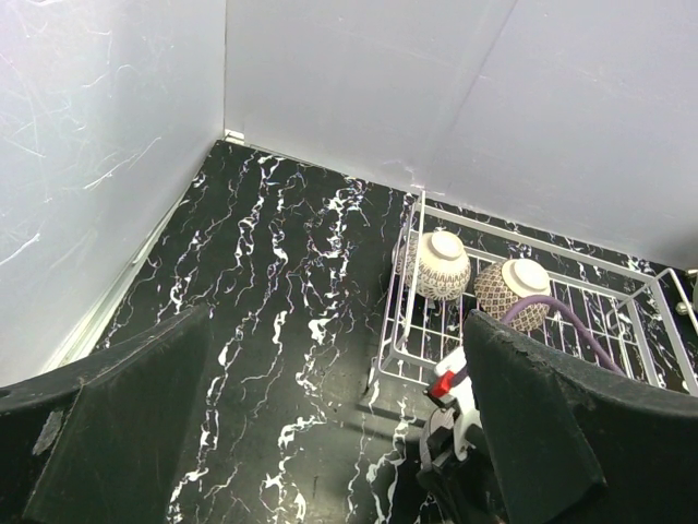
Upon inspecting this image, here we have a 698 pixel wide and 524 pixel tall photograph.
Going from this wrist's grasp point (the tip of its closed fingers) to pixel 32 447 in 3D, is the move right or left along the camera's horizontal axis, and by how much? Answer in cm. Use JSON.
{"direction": "left", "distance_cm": 4.5}

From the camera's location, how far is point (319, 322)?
23.40 inches

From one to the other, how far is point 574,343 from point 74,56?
0.750m

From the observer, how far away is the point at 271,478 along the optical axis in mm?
458

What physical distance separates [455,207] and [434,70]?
0.263 m

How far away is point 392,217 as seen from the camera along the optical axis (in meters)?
0.766

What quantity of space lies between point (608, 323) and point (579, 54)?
0.435 m

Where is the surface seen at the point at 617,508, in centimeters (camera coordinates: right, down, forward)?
(4.5, 4.0, 6.9)

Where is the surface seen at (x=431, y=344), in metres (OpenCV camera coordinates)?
(0.130, 0.114, 0.614)

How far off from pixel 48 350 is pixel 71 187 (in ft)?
0.627

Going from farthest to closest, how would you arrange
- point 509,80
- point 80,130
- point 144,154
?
point 509,80, point 144,154, point 80,130

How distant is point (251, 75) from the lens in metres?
0.733

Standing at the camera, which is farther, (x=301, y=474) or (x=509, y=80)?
(x=509, y=80)

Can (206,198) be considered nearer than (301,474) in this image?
No

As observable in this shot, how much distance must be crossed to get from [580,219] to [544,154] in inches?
6.79

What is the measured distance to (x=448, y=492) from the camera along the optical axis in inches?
14.49

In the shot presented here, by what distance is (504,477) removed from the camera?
112 mm

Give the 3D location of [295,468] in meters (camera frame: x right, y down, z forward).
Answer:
(-0.051, 0.225, 0.469)

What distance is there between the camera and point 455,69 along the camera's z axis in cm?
67.2

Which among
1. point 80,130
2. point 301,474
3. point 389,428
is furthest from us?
point 389,428

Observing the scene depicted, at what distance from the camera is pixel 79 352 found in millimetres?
497

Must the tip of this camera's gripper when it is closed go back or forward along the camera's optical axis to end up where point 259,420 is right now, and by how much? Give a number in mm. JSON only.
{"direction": "forward", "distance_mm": 343}

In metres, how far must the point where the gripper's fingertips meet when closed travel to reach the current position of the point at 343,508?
0.390

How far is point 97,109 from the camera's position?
1.449 feet

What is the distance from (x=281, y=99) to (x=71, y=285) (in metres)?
0.461

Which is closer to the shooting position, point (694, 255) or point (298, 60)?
point (298, 60)

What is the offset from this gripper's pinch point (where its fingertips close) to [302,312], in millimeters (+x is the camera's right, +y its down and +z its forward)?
(-52, 48, 450)
